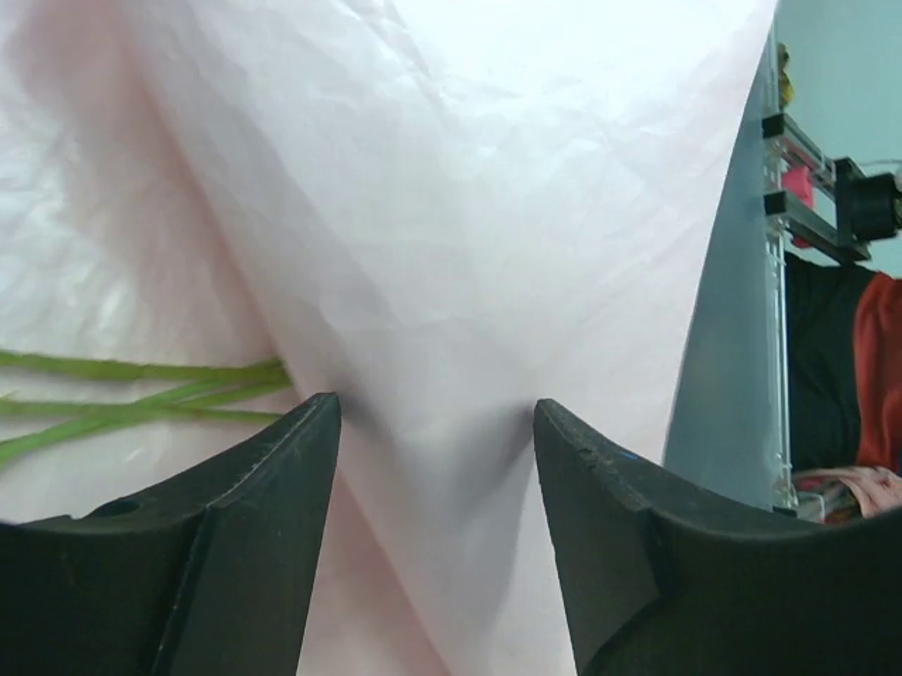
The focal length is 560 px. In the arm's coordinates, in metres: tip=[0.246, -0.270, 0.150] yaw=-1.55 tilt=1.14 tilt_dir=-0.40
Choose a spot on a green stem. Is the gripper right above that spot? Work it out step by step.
Green stem: pixel (92, 369)
Where the gripper would land: (418, 409)
Error right in the picture ≈ -0.060 m
Error up in the picture ≈ 0.013 m
Picture right, in the arm's axes = (cos(yaw), sin(yaw)) = (cos(-1.55), sin(-1.55)) = (0.021, -1.000)
Picture up, in the arm's axes = (-sin(yaw), cos(yaw)) = (1.000, 0.021)
Move = error right × picture right + error up × picture up = -0.060 × (0.021, -1.000) + 0.013 × (1.000, 0.021) = (0.012, 0.060) m
Goal = tip + move = (0.246, -0.270) + (0.012, 0.060) = (0.258, -0.210) m
Length of the move = √(0.012² + 0.060²) = 0.061 m
Lined up (within 0.02 m)? 0.061 ≥ 0.02, so no
